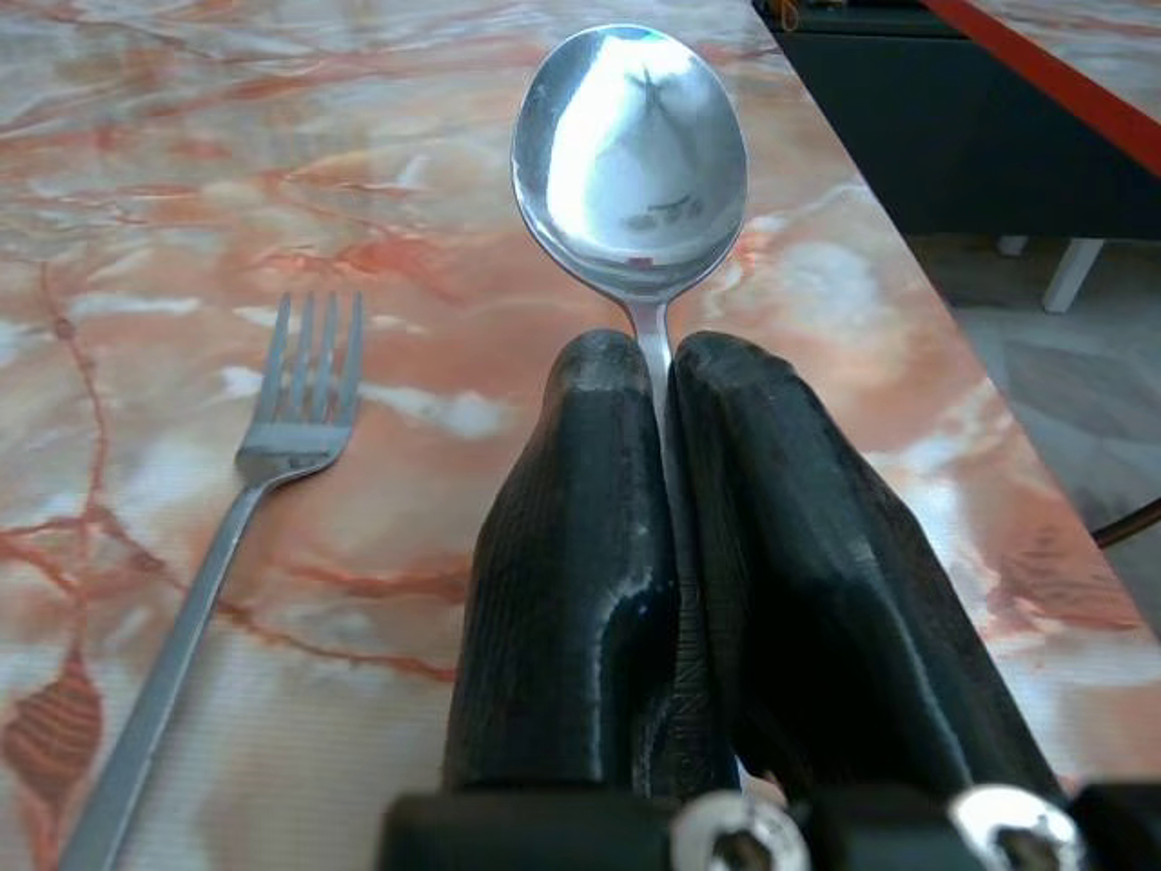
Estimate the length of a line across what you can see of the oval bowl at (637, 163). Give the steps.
Real size ~ 4.1 cm
Opposite edges: (512, 163), (746, 163)
Size in pixels = 746 - 512 = 234 px
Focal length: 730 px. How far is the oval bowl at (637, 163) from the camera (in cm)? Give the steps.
Depth = focal length * real size / size in pixels = 730 * 4.1 / 234 = 12.8 cm
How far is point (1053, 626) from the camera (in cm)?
12.6
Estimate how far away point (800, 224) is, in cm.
25.2
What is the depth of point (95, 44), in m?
0.433
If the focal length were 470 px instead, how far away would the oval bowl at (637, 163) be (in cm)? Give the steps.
Depth = focal length * real size / size in pixels = 470 * 4.1 / 234 = 8.2 cm
